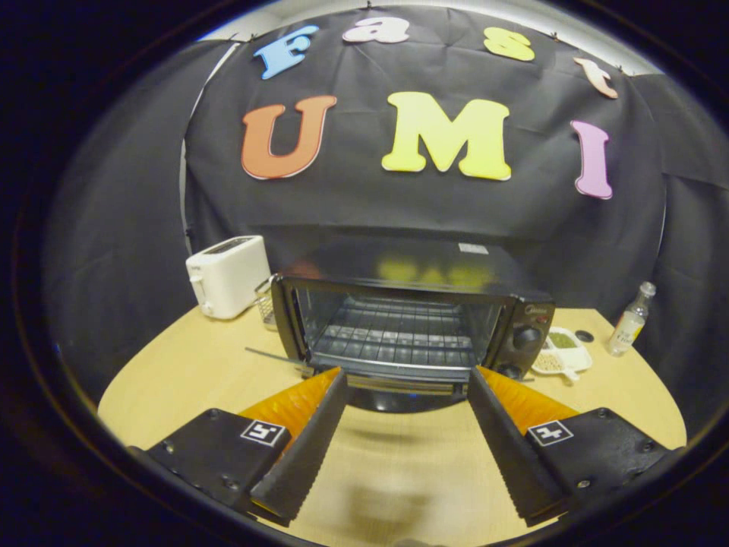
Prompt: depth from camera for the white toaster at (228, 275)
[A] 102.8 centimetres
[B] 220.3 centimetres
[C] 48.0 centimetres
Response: C

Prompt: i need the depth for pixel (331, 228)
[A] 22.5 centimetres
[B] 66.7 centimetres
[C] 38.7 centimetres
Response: B

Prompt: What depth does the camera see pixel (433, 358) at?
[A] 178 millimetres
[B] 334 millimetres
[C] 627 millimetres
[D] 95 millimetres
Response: B

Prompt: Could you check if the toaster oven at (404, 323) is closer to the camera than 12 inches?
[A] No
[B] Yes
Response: A

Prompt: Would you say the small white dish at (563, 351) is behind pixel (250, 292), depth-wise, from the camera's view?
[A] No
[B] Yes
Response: A

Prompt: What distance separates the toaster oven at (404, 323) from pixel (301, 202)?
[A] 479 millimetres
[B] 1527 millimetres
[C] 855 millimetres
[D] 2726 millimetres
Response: A

